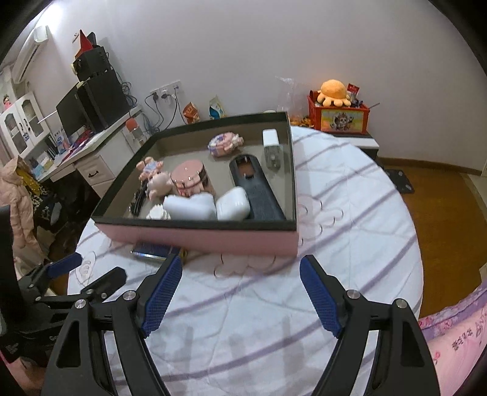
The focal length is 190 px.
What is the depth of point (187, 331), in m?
0.150
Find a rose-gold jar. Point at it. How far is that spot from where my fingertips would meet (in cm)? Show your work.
Where the fingertips would meet: pixel (241, 260), depth ≈ 12.9 cm
Rose-gold jar: pixel (190, 178), depth ≈ 21.5 cm
Forward = object depth − fingertip depth = 21.5 − 12.9 = 8.6 cm
Right of the fingertips ≈ -6.0 cm
Down from the fingertips ≈ -7.3 cm
Straight-line distance = √(forward² + right² + down²) = √(8.6² + (-6.0)² + (-7.3)²) = 12.8 cm
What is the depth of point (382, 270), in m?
0.142
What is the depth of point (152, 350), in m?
0.137
